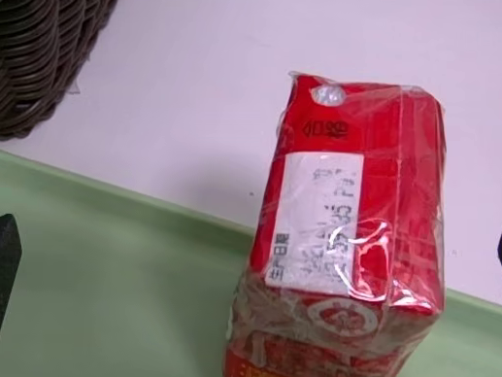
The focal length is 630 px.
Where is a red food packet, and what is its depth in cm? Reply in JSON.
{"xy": [338, 299], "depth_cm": 9.9}
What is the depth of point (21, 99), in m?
0.21
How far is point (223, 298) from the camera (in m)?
0.20
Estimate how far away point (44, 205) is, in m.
0.21
